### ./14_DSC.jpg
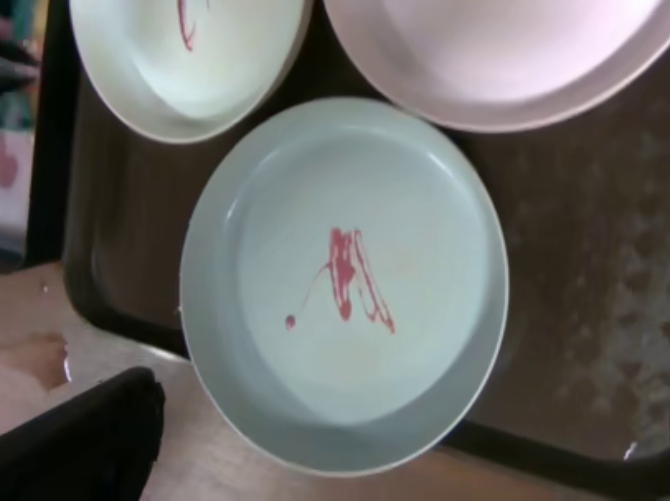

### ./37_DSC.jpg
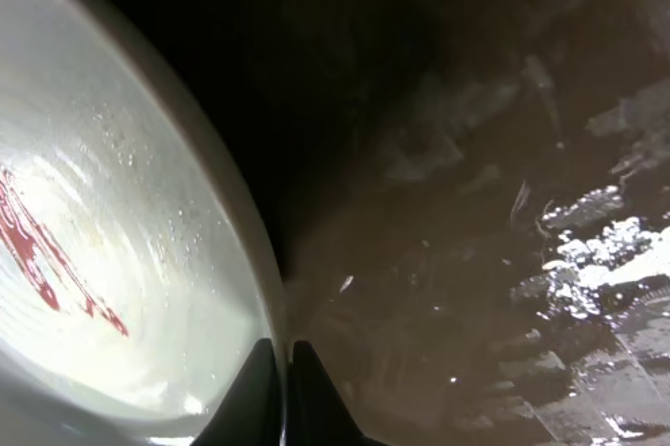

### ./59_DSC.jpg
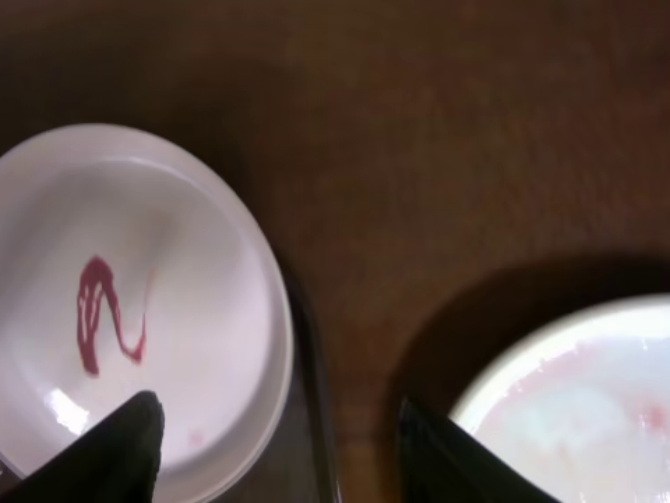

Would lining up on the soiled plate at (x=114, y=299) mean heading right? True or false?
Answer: False.
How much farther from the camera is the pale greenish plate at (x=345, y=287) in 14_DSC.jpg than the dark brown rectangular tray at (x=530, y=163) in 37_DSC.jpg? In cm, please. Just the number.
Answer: 21.0
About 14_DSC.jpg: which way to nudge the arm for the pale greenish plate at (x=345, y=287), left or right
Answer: left
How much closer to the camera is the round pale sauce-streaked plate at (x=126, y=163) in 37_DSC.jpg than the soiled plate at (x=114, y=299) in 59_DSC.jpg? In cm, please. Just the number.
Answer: 13.6
